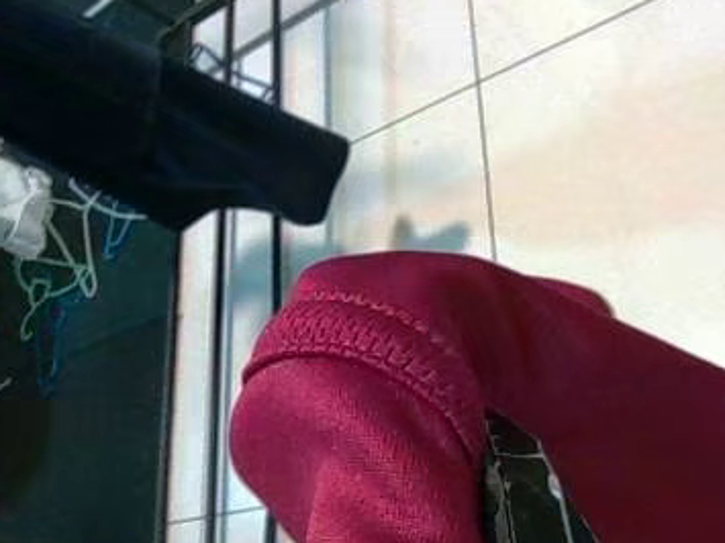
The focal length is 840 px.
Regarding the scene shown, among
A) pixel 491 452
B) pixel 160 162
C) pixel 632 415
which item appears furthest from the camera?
pixel 160 162

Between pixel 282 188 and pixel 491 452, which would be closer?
pixel 491 452

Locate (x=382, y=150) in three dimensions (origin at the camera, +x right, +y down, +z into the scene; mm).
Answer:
(33, -184, 1274)

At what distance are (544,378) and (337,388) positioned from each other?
0.140 ft

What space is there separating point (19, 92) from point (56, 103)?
0.033 meters

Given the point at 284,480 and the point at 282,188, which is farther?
the point at 282,188

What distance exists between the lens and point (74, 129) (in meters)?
0.857

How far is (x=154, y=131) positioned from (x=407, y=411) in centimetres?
83.6

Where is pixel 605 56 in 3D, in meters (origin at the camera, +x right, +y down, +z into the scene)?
(0.317, -0.280, 1.076)

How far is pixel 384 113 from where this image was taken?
1302mm

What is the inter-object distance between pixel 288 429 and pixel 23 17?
770 mm

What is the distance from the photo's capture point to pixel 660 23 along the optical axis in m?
1.039

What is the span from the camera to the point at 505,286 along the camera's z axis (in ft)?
0.390

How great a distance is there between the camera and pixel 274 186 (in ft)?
3.242

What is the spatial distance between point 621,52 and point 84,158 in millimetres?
670

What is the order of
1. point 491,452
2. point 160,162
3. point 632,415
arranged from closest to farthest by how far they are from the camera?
point 491,452 → point 632,415 → point 160,162

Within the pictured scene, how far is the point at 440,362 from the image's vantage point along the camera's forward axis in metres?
0.089

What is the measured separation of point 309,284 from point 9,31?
75.9 centimetres

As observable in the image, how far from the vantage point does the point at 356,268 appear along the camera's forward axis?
0.342 feet

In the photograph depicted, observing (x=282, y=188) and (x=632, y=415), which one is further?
(x=282, y=188)

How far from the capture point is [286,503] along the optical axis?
9.9 cm

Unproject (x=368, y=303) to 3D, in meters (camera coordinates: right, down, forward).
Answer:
(0.001, 0.004, 0.097)

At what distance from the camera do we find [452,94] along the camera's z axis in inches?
48.13
